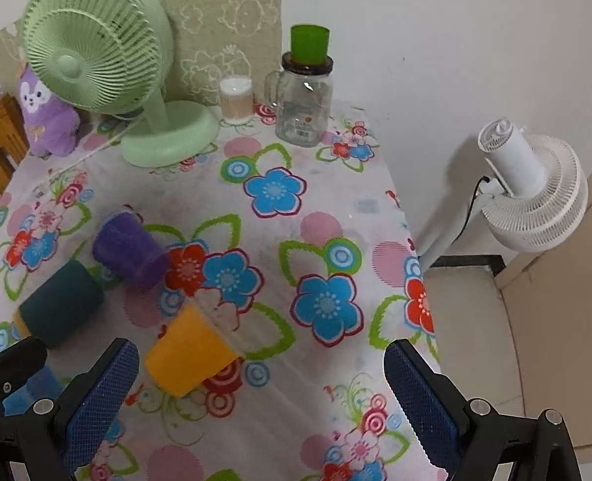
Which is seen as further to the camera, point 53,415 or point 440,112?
point 440,112

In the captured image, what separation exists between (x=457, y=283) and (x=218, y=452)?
1245 millimetres

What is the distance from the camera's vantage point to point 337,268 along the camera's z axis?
0.35 m

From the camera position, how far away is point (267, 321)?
12.24 inches

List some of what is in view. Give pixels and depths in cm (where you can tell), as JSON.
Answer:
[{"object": "white floor fan", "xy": [530, 185]}, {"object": "orange cup", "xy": [192, 358], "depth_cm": 23.2}, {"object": "purple cup", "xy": [130, 249], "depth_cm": 28.2}]

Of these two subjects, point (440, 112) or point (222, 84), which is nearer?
point (222, 84)

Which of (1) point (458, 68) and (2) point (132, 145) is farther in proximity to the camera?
(1) point (458, 68)

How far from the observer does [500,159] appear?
47.6 cm

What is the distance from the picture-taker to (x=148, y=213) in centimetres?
37.6

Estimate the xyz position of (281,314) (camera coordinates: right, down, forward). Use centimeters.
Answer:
(-1.5, 7.9, 31.7)

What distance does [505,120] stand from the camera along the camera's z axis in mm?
462

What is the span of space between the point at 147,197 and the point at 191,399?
0.921 ft

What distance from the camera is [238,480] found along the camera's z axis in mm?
217

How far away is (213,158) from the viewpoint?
1.447ft

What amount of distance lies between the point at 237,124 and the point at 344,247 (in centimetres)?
29.0

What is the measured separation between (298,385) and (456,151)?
26.64 inches

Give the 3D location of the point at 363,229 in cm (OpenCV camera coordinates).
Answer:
(8.8, -1.4, 38.9)

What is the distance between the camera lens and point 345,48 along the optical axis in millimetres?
460
